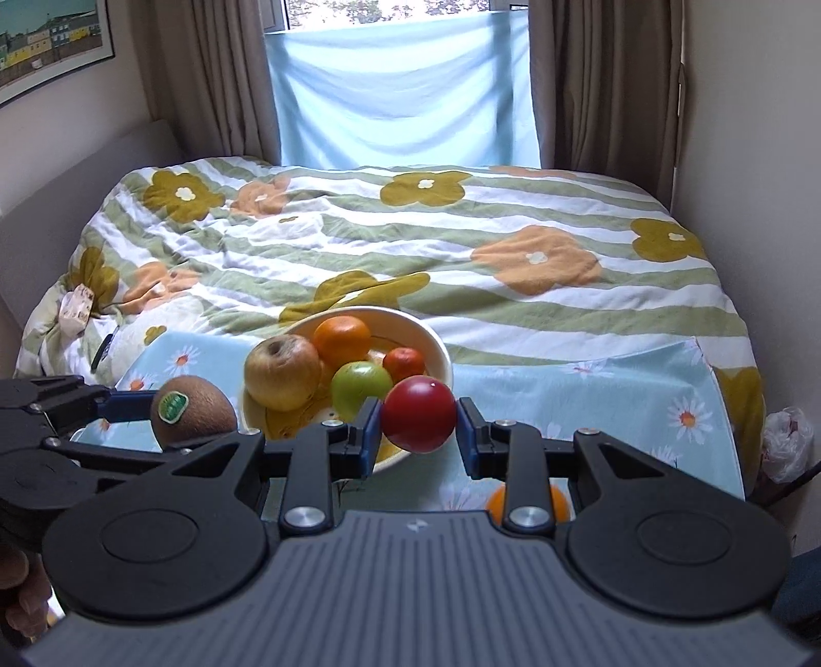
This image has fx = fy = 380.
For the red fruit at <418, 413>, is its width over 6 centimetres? No.
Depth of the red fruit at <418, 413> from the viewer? 132 millimetres.
